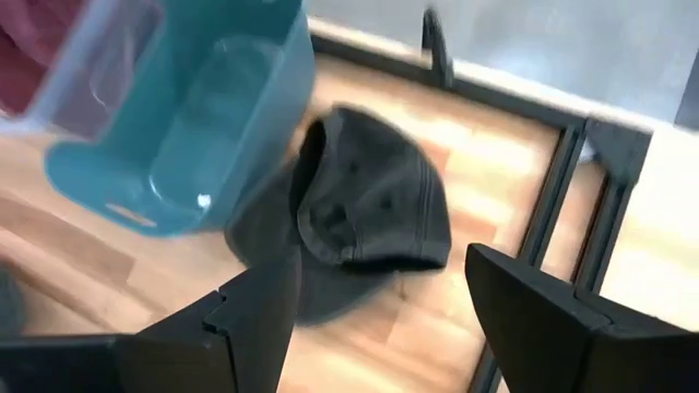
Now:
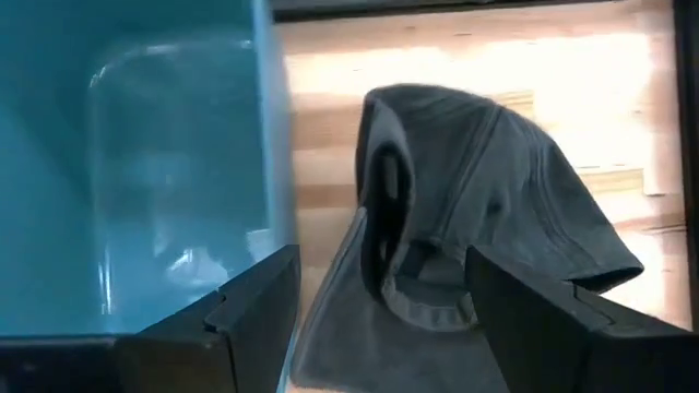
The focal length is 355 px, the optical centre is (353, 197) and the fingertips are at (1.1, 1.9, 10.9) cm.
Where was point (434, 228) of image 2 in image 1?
[348, 202]
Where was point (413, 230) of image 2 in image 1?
[337, 198]
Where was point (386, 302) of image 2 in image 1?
[298, 226]
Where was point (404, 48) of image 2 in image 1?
[386, 99]
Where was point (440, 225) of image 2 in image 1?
[352, 201]
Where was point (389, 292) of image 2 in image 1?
[303, 220]
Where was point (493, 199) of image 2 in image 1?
[386, 198]
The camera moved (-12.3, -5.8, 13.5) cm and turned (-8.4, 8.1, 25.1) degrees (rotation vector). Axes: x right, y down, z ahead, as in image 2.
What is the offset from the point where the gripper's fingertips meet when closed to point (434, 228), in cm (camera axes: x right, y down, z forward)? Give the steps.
Same point in image 1: (348, 202)
Lens distortion: small
Corrected for the turn = (348, 202) rotated by (8.4, -8.1, -25.1) degrees = (290, 164)
Disparity in x = 290 - 434 = -144 px
Pixels from centre = 290 - 353 = -63 px
Depth = (focal length × move right - pixels from centre × move ahead) / disparity = (355 × (-12.3) - (-63) × 13.5) / (-144) = (-4366.5 - (-850.5)) / (-144) = -3516 / (-144) = 24.4 cm
Right of the camera = (x - centre x) × depth / focal length = (434 - 353) × 24.4 / 355 = 5.6 cm
Down from the camera = (y - centre y) × depth / focal length = (228 - 197) × 24.4 / 355 = 2.1 cm
Offset = (right, down, depth) - fingertips = (5.6, 2.1, 24.4) - (1.1, 1.9, 10.9) = (4.5, 0.2, 13.5) cm
Between the fingers? no
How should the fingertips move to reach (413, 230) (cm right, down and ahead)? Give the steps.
Same point in image 1: (337, 198)
Lens distortion: small
Corrected for the turn = (337, 198) rotated by (8.4, -8.1, -25.1) degrees = (278, 165)
Disparity in x = 278 - 413 = -135 px
Pixels from centre = 278 - 353 = -75 px
Depth = (focal length × move right - pixels from centre × move ahead) / disparity = (355 × (-12.3) - (-75) × 13.5) / (-135) = (-4366.5 - (-1012.5)) / (-135) = -3354 / (-135) = 24.8 cm
Right of the camera = (x - centre x) × depth / focal length = (413 - 353) × 24.8 / 355 = 4.2 cm
Down from the camera = (y - centre y) × depth / focal length = (230 - 197) × 24.8 / 355 = 2.3 cm
Offset = (right, down, depth) - fingertips = (4.2, 2.3, 24.8) - (1.1, 1.9, 10.9) = (3.1, 0.4, 13.9) cm
Between the fingers? no
